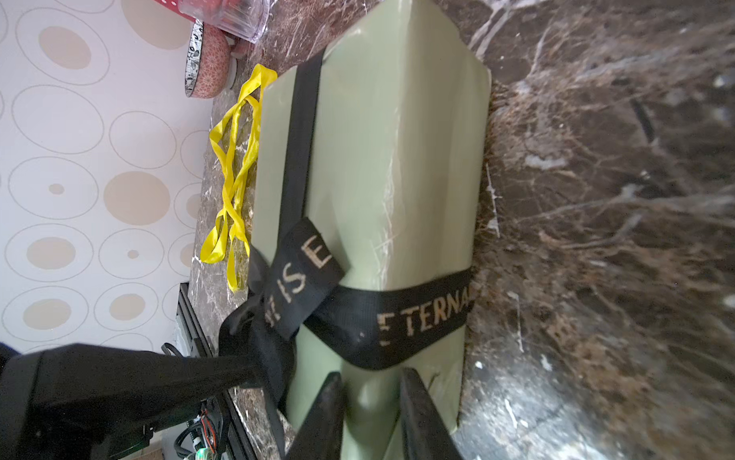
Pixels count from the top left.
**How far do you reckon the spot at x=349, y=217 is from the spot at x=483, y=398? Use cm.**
The spot at x=349, y=217 and the spot at x=483, y=398 are 10.3 centimeters apart.

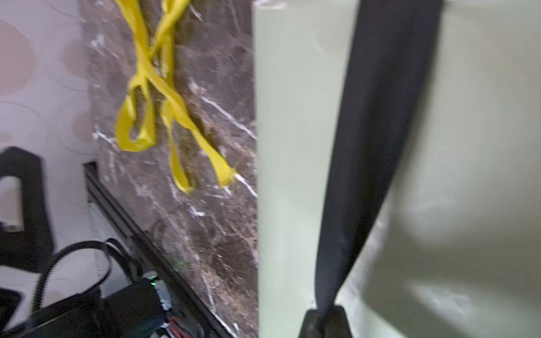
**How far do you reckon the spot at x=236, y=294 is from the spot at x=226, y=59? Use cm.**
The spot at x=236, y=294 and the spot at x=226, y=59 are 20.9 centimeters apart.

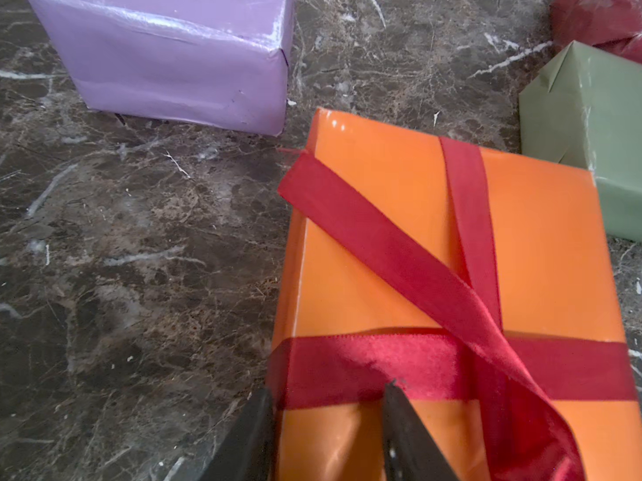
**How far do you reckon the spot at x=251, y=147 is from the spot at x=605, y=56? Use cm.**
The spot at x=251, y=147 and the spot at x=605, y=56 are 30.6 centimeters apart.

